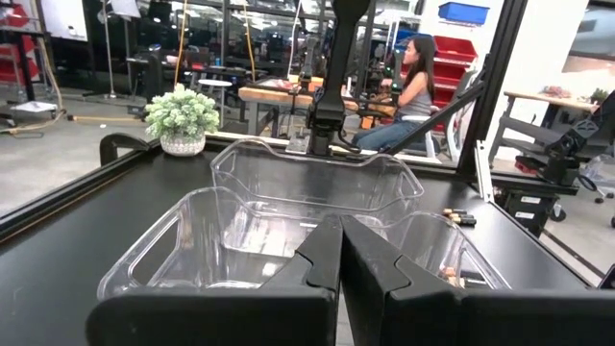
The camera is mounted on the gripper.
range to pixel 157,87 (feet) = 11
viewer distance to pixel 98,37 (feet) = 12
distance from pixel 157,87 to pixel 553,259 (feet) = 12
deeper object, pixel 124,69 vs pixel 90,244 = pixel 124,69
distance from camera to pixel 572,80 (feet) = 11
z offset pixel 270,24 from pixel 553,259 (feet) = 8
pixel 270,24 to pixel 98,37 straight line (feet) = 8
